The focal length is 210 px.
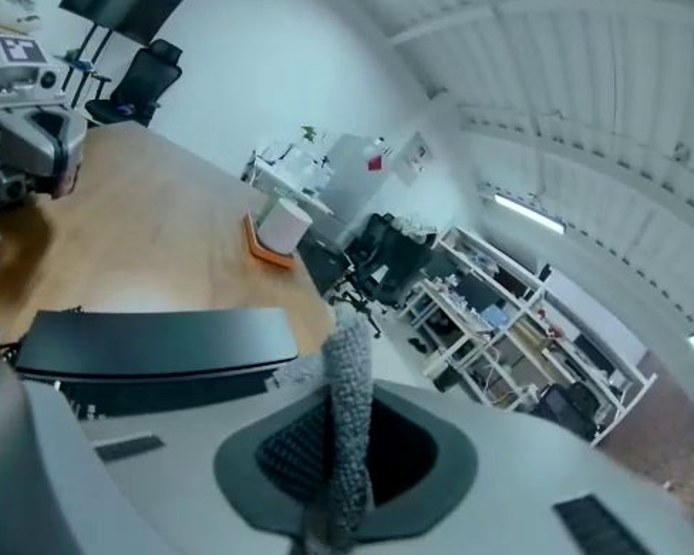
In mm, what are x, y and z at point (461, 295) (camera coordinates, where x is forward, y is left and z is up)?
(2638, -1523, -248)

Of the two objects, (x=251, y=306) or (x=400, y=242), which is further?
(x=400, y=242)

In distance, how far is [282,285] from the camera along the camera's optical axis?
0.391m

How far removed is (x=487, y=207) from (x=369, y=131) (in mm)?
2722

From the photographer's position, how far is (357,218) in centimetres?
267.3

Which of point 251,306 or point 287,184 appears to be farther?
point 287,184

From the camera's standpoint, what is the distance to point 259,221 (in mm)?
460

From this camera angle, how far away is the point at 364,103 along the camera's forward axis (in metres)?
1.900

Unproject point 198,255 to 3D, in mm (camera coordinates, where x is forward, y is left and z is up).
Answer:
(281, 221, 31)

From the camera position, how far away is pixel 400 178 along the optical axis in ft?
8.413

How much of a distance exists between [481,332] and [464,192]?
2.335 m

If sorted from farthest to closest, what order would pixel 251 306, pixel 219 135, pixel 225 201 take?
1. pixel 219 135
2. pixel 225 201
3. pixel 251 306

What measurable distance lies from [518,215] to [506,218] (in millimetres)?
206

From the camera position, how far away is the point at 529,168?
198.9 centimetres

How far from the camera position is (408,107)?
6.763 ft

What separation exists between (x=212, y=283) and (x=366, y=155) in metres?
2.105

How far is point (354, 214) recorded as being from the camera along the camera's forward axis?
2406 millimetres
